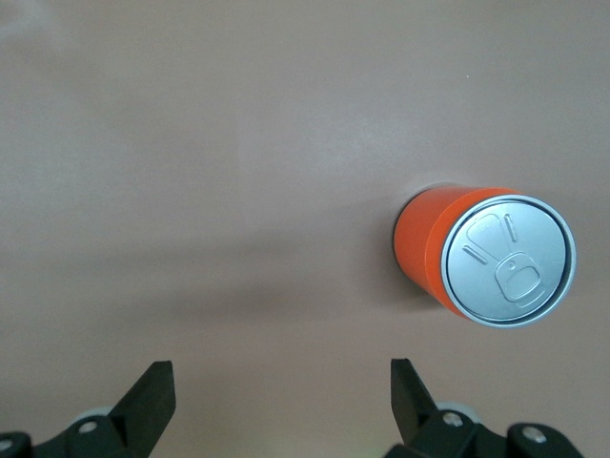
[request] Which side of the frame, right or left, holds the grey lid?
1: left
2: right
[reply] 2
[request] To centre the grey lid in a zoomed-in view, which direction should the image itself be dragged, left or right?
1: left
2: right
[reply] 1
